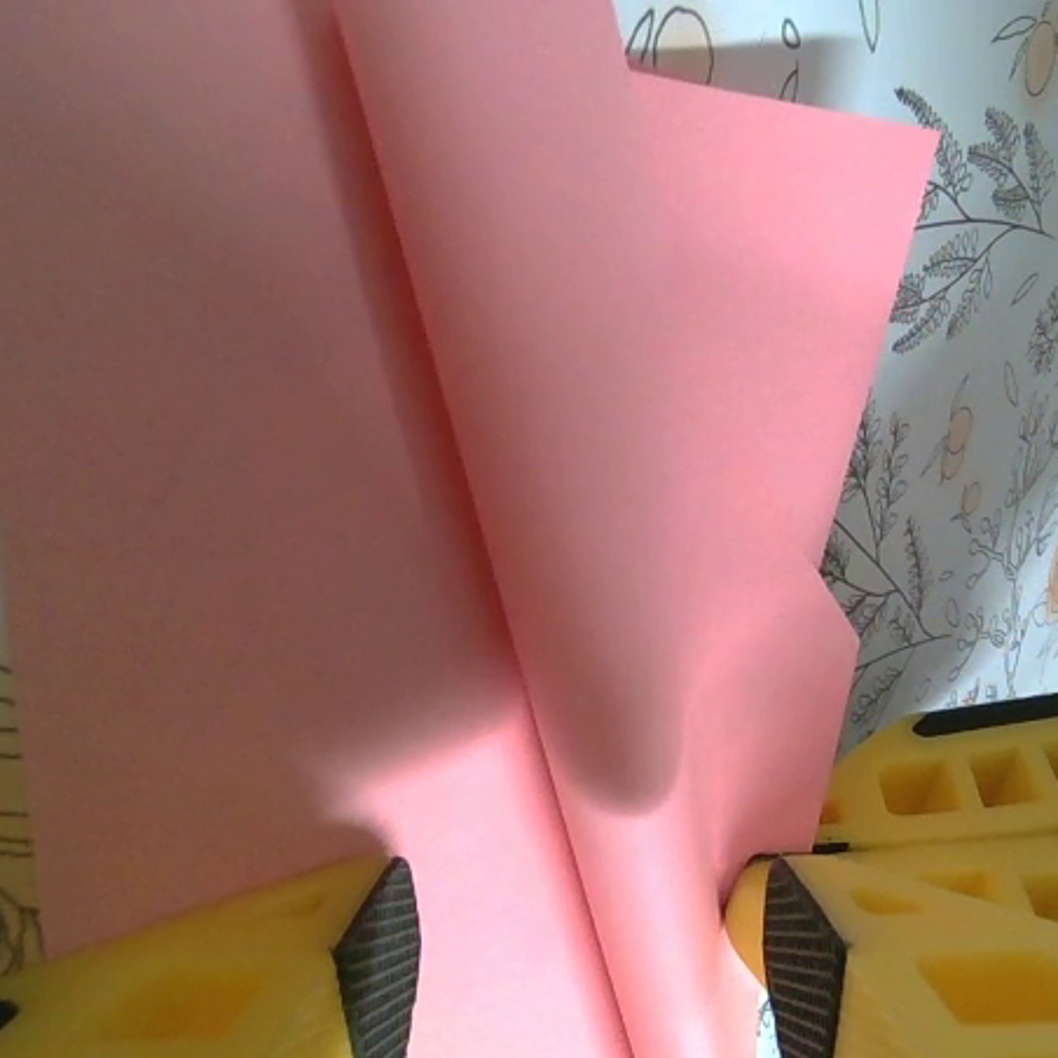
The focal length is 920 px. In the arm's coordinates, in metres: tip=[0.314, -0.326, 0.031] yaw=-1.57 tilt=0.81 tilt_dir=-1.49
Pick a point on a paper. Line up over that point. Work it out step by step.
Paper: pixel (289, 469)
Spot straight below the gripper: (495, 832)
Gap right in the picture ≈ -0.019 m
Gap up in the picture ≈ 0.048 m
Picture right, in the arm's axes = (cos(yaw), sin(yaw)) = (cos(-1.57), sin(-1.57)) = (0.001, -1.000)
Picture up, in the arm's axes = (-sin(yaw), cos(yaw)) = (1.000, 0.001)
Move = gap right × picture right + gap up × picture up = -0.019 × (0.001, -1.000) + 0.048 × (1.000, 0.001) = (0.048, 0.019) m
Target = tip + move = (0.314, -0.326) + (0.048, 0.019) = (0.362, -0.307) m
Length of the move = √(0.048² + 0.019²) = 0.052 m
Lined up already (within 0.02 m)? 0.052 ≥ 0.02, so no
